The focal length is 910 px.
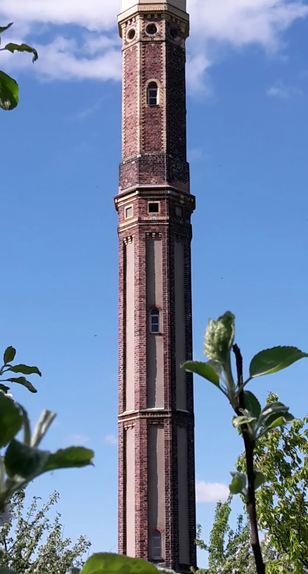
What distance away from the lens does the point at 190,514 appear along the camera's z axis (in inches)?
978

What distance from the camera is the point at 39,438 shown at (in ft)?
2.24

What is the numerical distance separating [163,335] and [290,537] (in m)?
14.8

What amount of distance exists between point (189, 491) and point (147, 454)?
1553 mm

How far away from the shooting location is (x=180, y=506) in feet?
81.3

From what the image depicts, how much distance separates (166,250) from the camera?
1052 inches

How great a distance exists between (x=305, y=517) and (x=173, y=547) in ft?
44.4

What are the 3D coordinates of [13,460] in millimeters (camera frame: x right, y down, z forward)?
(-101, 125, 660)

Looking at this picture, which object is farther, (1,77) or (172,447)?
(172,447)

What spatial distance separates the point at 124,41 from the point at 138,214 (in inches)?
239

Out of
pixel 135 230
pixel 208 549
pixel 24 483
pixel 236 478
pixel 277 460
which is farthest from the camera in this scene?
pixel 135 230

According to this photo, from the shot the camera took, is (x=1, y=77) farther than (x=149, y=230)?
No

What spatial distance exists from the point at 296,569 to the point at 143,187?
54.7 ft

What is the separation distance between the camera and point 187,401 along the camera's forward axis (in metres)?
25.8

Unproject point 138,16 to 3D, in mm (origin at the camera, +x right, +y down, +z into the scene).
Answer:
(-480, -8454, 28472)

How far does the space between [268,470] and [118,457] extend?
1456 centimetres

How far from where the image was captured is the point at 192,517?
81.4ft

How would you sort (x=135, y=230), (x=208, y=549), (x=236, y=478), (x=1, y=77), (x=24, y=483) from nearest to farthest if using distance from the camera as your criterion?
1. (x=24, y=483)
2. (x=236, y=478)
3. (x=1, y=77)
4. (x=208, y=549)
5. (x=135, y=230)

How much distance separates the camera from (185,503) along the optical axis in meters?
24.9

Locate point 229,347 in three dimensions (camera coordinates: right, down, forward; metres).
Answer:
(0.08, 0.06, 0.93)

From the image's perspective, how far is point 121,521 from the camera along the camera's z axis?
25.1 m

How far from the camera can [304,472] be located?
11412 millimetres

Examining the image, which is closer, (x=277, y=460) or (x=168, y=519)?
(x=277, y=460)
